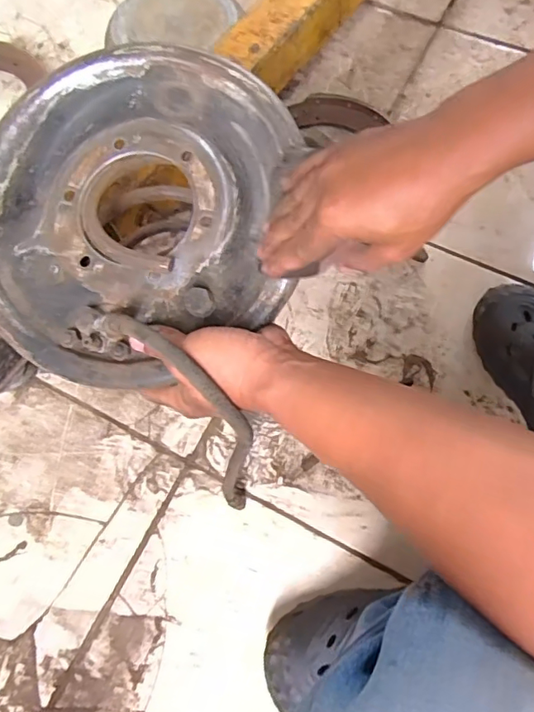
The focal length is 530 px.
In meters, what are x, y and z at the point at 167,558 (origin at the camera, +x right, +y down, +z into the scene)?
(-0.109, 0.223, 0.613)

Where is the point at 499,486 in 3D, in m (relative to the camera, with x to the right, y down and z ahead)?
(0.103, 0.058, 0.235)

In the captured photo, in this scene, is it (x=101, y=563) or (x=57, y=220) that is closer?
(x=57, y=220)

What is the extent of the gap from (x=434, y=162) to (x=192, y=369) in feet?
0.62

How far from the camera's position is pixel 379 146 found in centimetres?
29.1

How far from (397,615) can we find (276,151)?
1.040 ft

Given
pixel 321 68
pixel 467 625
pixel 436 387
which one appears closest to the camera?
pixel 467 625

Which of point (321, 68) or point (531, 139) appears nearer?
point (531, 139)

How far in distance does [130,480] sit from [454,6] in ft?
2.96

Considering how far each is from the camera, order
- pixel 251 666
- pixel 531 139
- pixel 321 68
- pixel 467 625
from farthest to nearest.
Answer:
pixel 321 68 → pixel 251 666 → pixel 531 139 → pixel 467 625

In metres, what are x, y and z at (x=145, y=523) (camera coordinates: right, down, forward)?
(-0.137, 0.189, 0.625)

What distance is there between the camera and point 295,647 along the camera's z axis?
1.729ft

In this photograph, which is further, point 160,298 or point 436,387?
point 436,387

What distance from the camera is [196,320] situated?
39.8cm

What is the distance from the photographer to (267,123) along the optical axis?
398 millimetres

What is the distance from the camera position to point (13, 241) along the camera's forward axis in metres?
0.42

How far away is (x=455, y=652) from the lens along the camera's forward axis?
21.2 centimetres

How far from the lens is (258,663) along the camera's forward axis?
575 millimetres

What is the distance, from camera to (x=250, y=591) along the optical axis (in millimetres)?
596

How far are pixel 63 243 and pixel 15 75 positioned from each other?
0.59 m

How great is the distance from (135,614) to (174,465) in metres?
0.16

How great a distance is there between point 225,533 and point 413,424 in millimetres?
399

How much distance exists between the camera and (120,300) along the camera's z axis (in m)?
0.41
